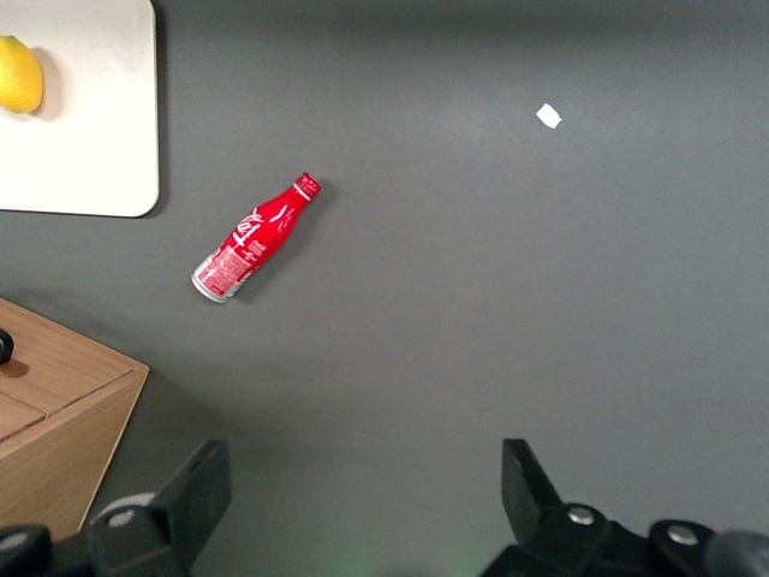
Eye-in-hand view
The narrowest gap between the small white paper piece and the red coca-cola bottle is 27.8 centimeters.
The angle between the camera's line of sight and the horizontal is 82°.
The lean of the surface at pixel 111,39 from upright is 90°.
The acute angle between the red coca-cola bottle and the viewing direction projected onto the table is 41°.
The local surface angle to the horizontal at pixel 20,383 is 89°.
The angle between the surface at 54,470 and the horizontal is 90°.
